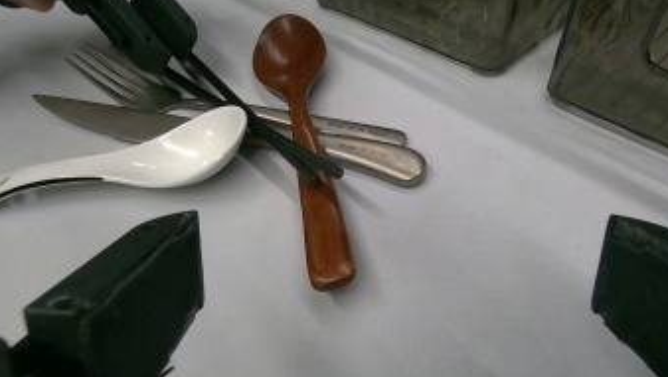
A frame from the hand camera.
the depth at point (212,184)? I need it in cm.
19.6 cm from the camera.
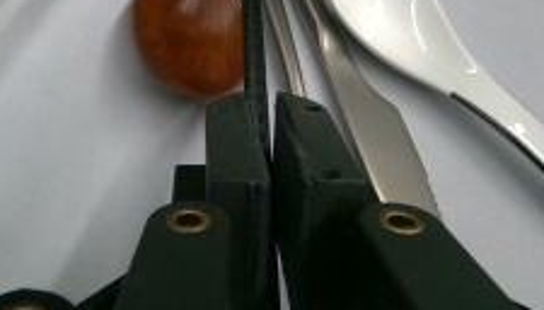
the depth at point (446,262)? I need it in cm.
6.7 cm from the camera.
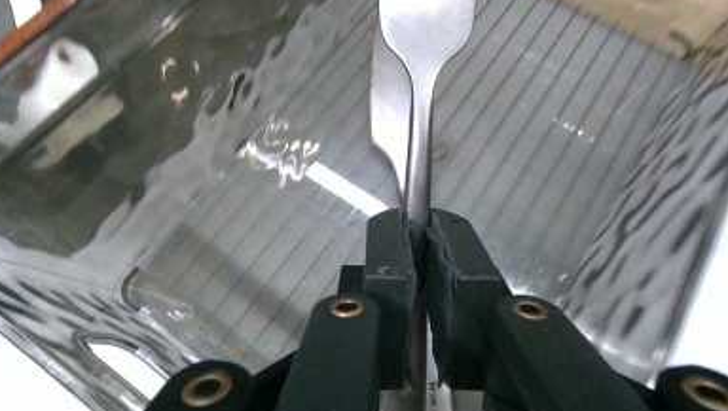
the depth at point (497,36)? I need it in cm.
20.8 cm from the camera.
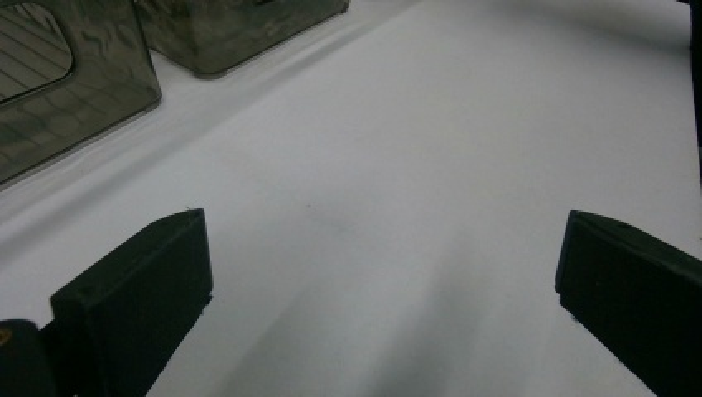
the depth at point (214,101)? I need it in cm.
19.4 cm from the camera.
